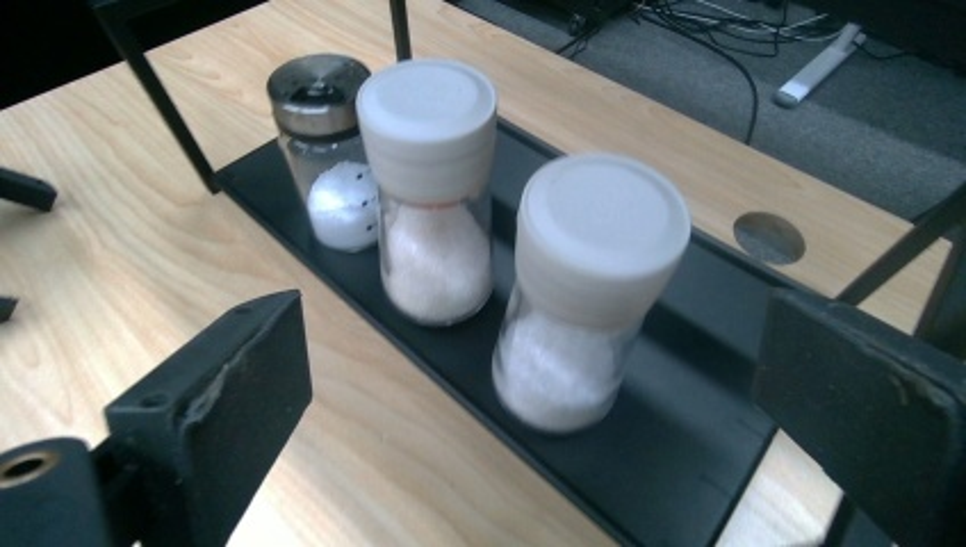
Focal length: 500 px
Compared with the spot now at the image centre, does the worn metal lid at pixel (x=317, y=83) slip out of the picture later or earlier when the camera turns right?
Earlier
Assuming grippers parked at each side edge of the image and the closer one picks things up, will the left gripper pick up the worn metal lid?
Yes
